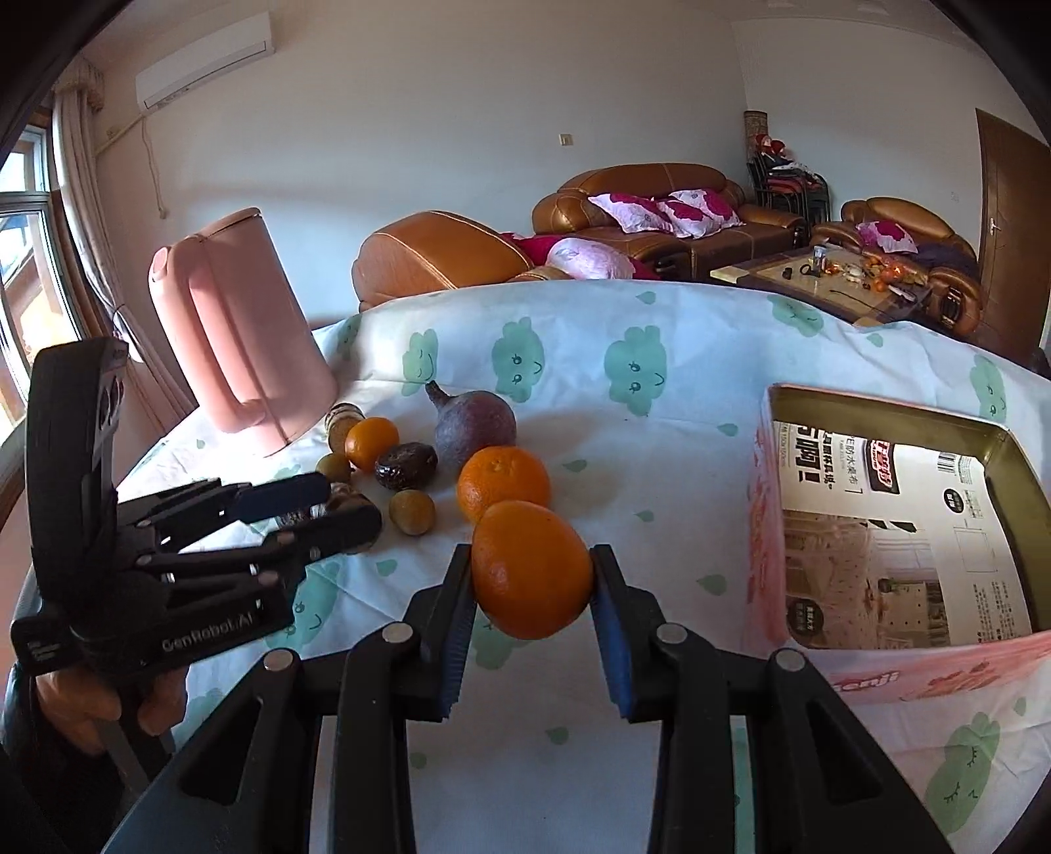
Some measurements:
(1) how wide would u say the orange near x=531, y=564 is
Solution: It's about 0.032 m across.
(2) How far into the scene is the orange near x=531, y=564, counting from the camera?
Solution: 0.097 m.
